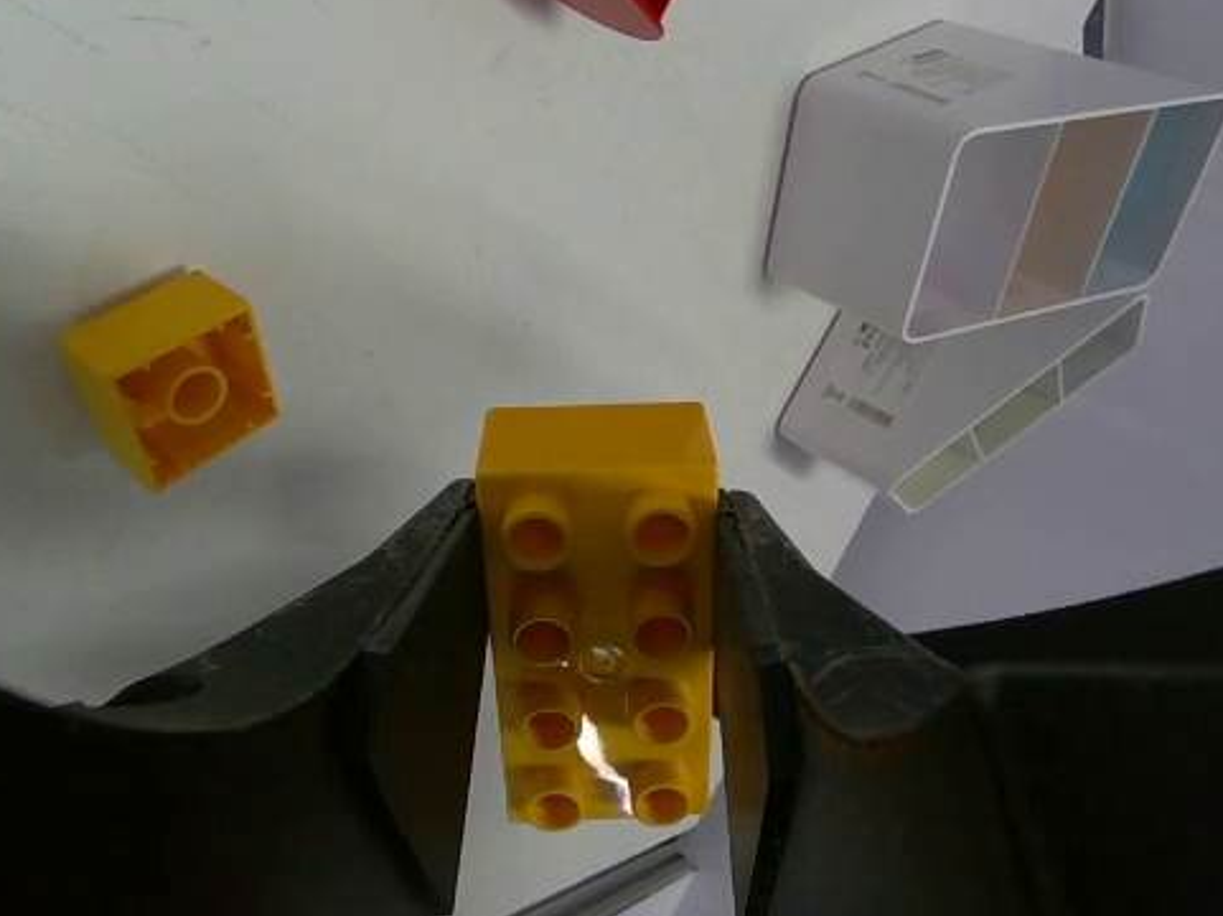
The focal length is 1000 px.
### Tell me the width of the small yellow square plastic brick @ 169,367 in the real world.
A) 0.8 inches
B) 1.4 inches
B

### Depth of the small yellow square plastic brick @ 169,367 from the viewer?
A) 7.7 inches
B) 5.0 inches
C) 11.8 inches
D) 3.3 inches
A

